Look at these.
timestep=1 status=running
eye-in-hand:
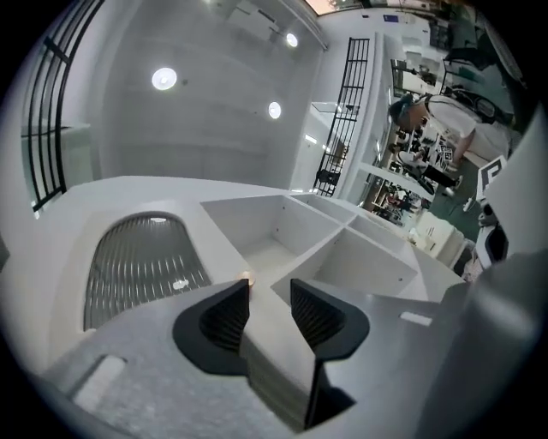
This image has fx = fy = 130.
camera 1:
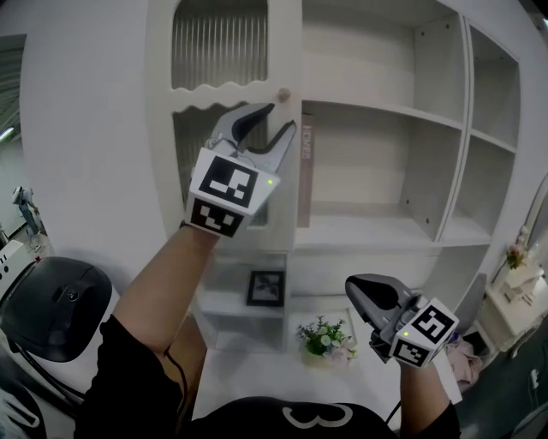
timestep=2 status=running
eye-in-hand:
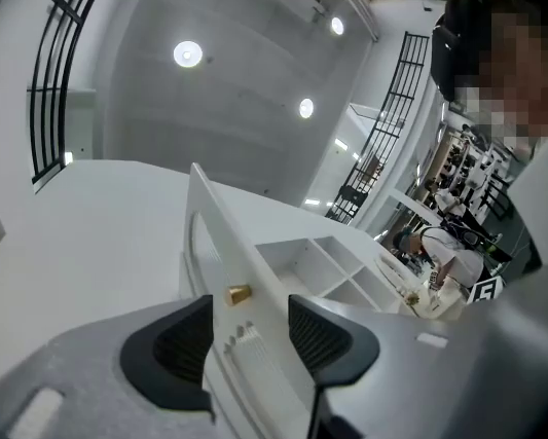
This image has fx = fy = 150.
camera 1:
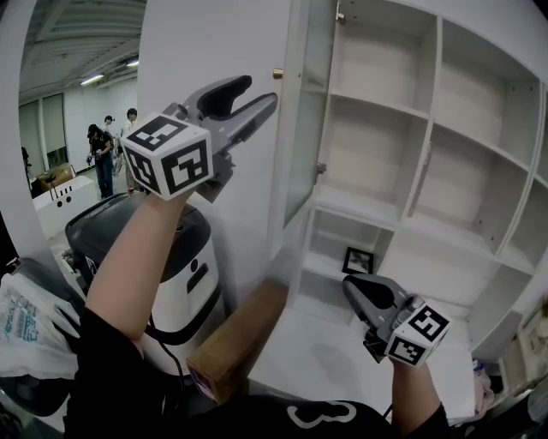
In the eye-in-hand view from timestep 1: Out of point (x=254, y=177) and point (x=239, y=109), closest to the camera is point (x=239, y=109).
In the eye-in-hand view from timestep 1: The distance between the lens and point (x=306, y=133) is 4.93 m.
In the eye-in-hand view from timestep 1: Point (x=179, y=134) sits 2.99 m from the camera.
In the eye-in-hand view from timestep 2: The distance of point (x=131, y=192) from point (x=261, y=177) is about 4.95 m.
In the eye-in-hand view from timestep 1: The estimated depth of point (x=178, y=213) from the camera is 0.25 m.
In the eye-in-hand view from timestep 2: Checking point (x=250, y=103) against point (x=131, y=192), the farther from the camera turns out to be point (x=250, y=103).
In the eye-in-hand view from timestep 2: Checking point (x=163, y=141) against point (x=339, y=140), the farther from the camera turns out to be point (x=339, y=140).
